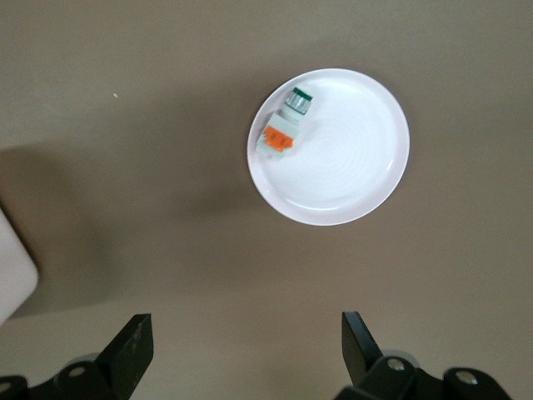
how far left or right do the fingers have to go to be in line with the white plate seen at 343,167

right: 10.4 cm

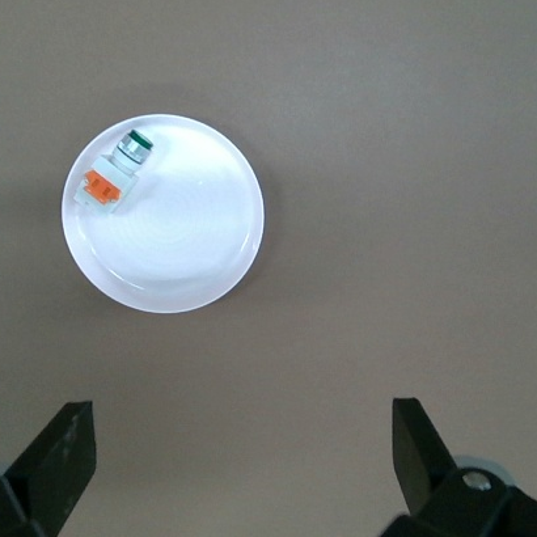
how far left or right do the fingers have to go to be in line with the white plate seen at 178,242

left: 7.9 cm

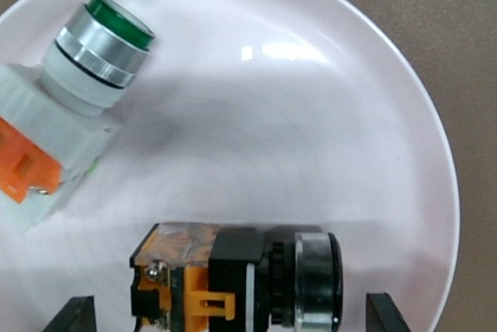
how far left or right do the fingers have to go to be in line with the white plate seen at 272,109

right: 1.5 cm

